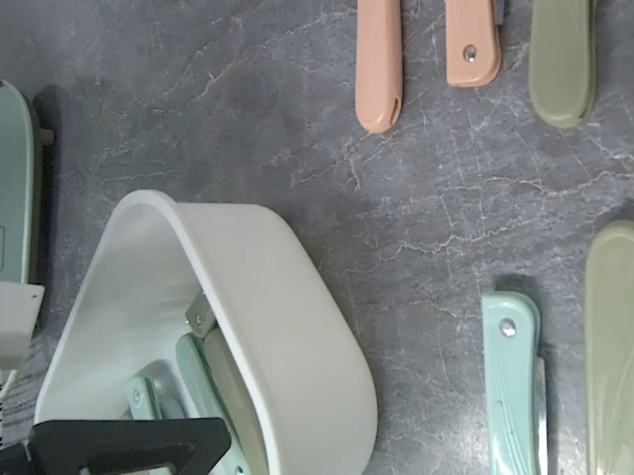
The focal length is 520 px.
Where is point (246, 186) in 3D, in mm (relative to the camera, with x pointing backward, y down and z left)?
(-318, -29, 36)

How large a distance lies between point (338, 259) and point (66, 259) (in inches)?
13.85

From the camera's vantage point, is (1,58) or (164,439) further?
(1,58)

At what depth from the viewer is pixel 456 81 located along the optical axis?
0.188 metres

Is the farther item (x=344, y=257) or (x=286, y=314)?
(x=344, y=257)

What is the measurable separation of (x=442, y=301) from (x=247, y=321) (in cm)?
7.6

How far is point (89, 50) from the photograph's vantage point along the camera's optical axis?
0.467 m

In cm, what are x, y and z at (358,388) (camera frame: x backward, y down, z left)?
(-23.6, 6.0, -2.1)

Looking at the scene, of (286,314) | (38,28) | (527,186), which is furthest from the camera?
(38,28)

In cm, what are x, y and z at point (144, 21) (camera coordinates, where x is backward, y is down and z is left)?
(-39.4, -14.2, 11.3)

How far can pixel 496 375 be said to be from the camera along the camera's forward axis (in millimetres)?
187

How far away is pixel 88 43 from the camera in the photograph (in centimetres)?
46.9

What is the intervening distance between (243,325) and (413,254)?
71 millimetres

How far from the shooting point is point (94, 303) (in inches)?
12.87

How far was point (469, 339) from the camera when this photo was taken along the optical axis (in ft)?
0.678

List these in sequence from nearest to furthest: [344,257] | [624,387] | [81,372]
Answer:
[624,387]
[344,257]
[81,372]

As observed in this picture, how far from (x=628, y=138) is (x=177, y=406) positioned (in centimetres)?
32.7

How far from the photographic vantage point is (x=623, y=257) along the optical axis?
0.144 m

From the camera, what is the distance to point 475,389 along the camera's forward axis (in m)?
0.207

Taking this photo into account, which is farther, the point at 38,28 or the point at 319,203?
the point at 38,28

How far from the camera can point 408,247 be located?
22.7 centimetres

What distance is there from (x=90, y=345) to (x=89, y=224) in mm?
159

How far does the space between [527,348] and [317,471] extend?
91 mm
